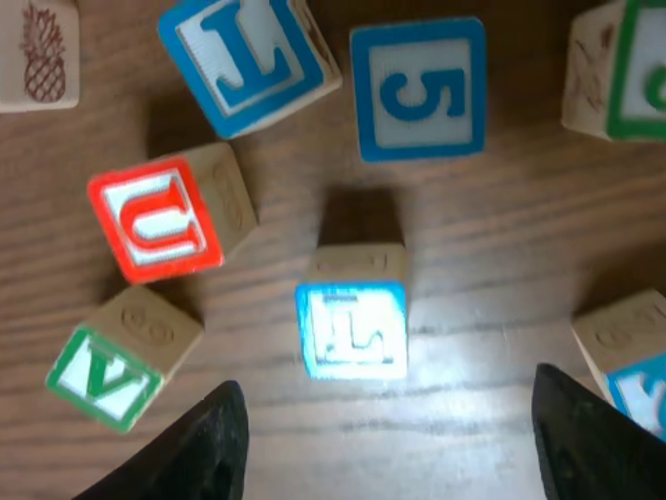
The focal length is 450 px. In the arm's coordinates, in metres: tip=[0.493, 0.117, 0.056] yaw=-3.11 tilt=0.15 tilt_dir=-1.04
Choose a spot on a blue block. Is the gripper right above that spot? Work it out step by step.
Blue block: at (419, 60)
Going straight down, the gripper lands at: (385, 339)
Error right in the image: about 0.007 m
Error up in the image: about 0.072 m
Image right, in the arm's axes = (cos(yaw), sin(yaw)) = (cos(-3.11), sin(-3.11)) = (-1.000, -0.032)
Image up, in the arm's axes = (-sin(yaw), cos(yaw)) = (0.032, -1.000)
Move = error right * image right + error up * image up = 0.007 * (-1.000, -0.032) + 0.072 * (0.032, -1.000) = (-0.005, -0.072) m
Target = tip + move = (0.493, 0.117) + (-0.005, -0.072) = (0.488, 0.045) m
Length of the move = sqrt((-0.005)^2 + (-0.072)^2) = 0.072 m
Lined up (within 0.02 m)? 0.072 >= 0.02, so no
